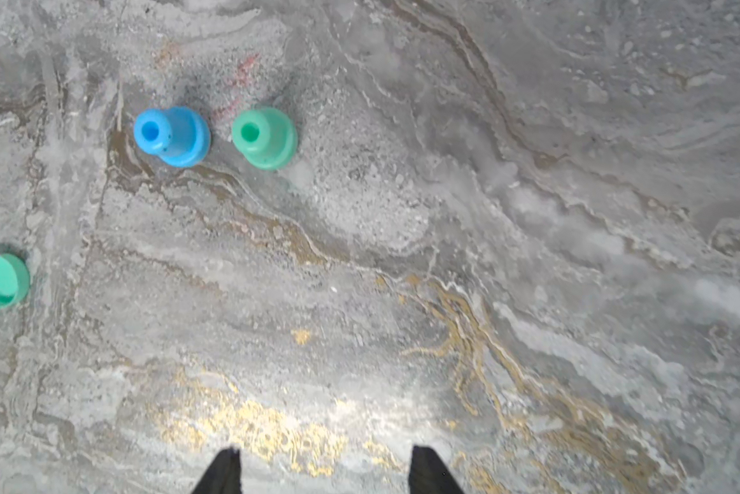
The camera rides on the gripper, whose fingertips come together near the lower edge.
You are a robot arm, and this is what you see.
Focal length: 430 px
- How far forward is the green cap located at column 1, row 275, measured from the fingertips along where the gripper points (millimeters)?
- 129 millimeters
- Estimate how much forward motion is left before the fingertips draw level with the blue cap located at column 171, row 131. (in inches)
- 4.5 inches
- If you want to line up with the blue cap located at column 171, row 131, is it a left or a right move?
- left
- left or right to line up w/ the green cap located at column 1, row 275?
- left
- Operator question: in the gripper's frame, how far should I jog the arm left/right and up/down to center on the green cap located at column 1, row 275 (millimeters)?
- left 175 millimeters, down 33 millimeters
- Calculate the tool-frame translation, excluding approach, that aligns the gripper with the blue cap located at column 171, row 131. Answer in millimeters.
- left 67 millimeters, up 43 millimeters
